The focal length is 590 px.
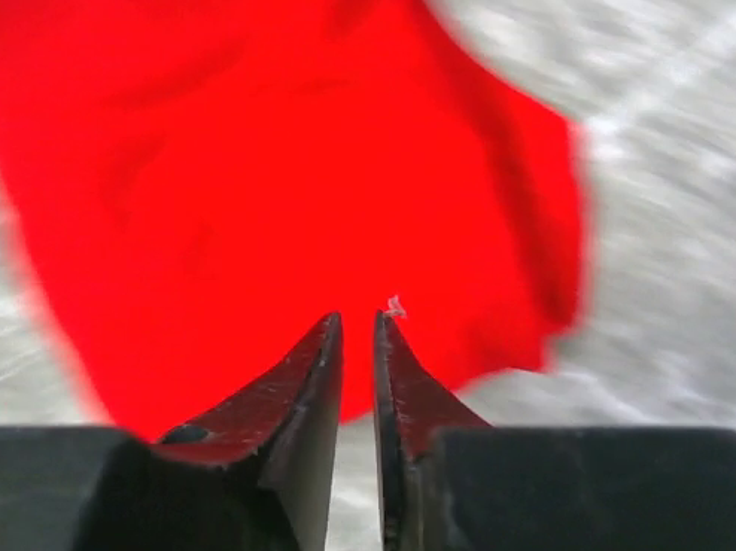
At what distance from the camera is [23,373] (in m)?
0.28

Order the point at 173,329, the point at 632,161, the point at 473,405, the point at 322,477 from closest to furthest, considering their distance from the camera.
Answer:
1. the point at 322,477
2. the point at 632,161
3. the point at 473,405
4. the point at 173,329

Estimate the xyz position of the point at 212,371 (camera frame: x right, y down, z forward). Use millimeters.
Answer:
(-67, 41, 253)

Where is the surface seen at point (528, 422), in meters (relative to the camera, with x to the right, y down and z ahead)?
(0.063, 0.057, 0.230)

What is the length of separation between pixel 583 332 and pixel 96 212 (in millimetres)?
210

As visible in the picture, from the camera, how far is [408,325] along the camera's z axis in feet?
0.75

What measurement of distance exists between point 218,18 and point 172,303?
119 mm

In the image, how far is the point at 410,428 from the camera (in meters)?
0.08

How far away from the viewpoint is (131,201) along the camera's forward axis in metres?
0.25

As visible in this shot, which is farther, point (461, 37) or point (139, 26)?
point (139, 26)

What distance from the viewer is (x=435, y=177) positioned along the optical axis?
0.22 metres

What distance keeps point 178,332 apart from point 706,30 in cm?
23.6

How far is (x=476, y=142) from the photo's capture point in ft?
0.70

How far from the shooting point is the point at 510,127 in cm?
21.2

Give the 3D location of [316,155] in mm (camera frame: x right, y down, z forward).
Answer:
(-20, -47, 227)

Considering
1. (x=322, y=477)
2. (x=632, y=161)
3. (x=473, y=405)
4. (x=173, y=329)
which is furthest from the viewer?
(x=173, y=329)

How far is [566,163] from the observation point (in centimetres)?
21.1

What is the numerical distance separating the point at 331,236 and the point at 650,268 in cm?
12.0

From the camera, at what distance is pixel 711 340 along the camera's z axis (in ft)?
0.69

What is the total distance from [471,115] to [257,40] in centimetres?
8.8

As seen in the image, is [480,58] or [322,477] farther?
[480,58]
